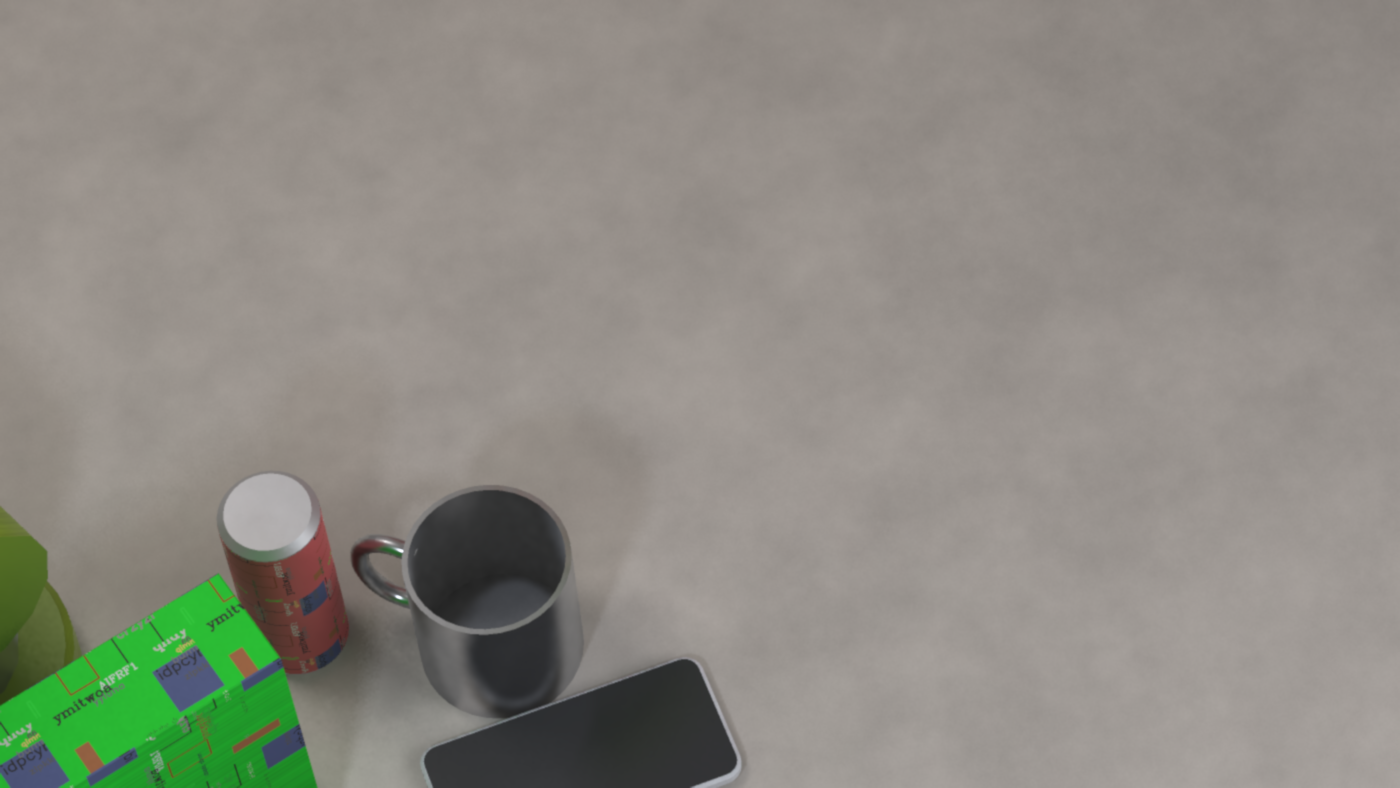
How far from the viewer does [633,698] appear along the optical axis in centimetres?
211.5

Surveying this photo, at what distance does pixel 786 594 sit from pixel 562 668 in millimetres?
132

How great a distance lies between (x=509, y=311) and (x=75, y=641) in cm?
31.2

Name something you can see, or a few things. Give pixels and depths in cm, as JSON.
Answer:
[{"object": "phone", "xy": [601, 739], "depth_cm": 210.4}]

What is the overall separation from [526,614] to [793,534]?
5.96 inches

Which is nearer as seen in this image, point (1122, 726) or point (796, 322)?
point (1122, 726)

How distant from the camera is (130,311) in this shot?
2263 millimetres

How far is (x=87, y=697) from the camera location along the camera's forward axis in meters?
1.90

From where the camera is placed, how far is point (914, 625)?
84.25 inches

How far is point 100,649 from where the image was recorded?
191.7 cm

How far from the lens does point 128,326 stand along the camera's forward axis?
2.26 metres

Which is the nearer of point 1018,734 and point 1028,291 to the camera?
point 1018,734

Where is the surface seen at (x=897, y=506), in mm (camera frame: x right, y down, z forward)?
(107, 61, 2178)

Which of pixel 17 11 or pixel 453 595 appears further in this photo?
pixel 17 11

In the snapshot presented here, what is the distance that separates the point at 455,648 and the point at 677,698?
12.9cm

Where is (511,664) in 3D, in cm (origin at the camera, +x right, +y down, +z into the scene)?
(-9.7, 14.0, 207.1)

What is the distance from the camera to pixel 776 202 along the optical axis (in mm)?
2283

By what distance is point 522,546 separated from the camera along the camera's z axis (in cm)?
213.1
